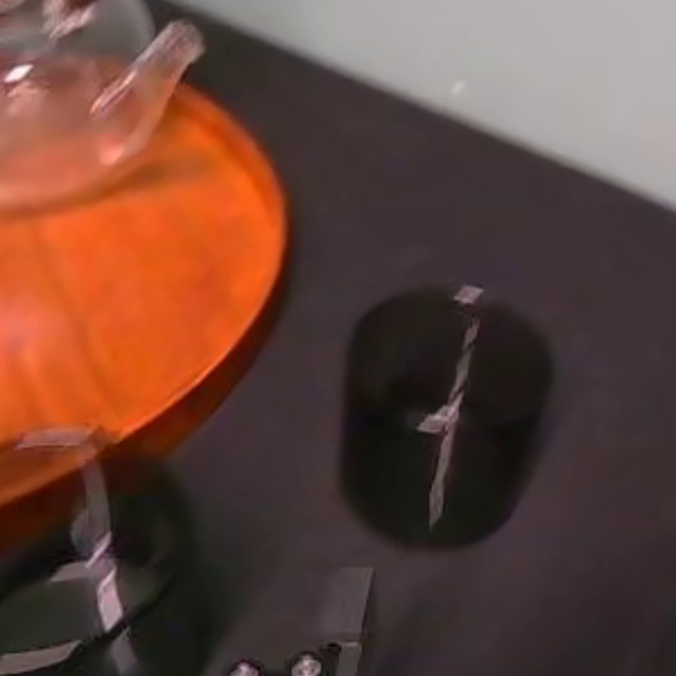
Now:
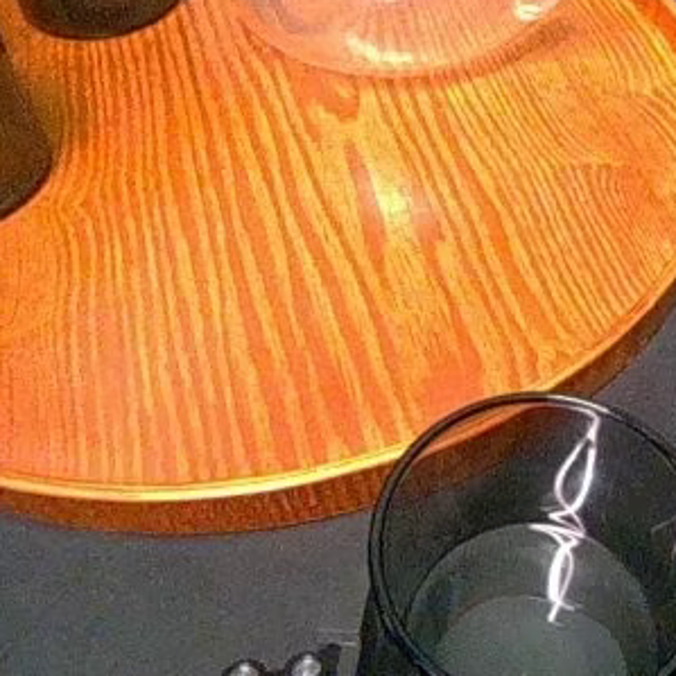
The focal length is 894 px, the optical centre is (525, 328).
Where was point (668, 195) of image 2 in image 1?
[236, 296]
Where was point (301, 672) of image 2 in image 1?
on the gripper
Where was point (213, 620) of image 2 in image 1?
out of view
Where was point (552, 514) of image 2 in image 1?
[90, 538]
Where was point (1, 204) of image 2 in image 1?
out of view
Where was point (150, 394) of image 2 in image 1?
out of view
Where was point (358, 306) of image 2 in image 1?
out of view
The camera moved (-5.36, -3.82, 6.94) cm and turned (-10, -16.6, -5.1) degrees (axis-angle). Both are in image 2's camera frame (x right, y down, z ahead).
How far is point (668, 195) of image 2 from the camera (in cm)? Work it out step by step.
Same point in image 1: (236, 296)
Lens distortion: small
Corrected for the turn = (236, 296) rotated by (10, 16.6, 5.1) degrees = (512, 128)
Parallax in x = 512 - 668 = -156 px
Pixels from centre = 512 - 525 = -13 px
Depth = (focal length * move right - pixels from centre * move ahead) / parallax = (894 * (-5.36) - (-13) * 6.94) / (-156) = (-4791.84 - (-90.22)) / (-156) = -4701.62 / (-156) = 30.1 cm
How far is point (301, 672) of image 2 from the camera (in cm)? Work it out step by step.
Same point in image 1: it moves with the camera, so can't triangulate
Depth ~ 15.1 cm
